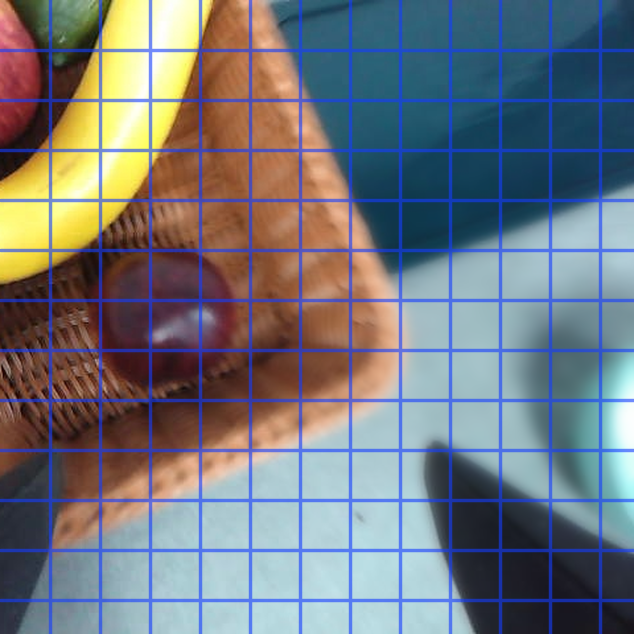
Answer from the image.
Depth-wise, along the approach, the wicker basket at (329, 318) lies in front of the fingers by 14.8 centimeters.
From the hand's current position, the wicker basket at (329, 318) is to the right.
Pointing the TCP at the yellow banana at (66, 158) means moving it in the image up.
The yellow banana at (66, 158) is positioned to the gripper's left.
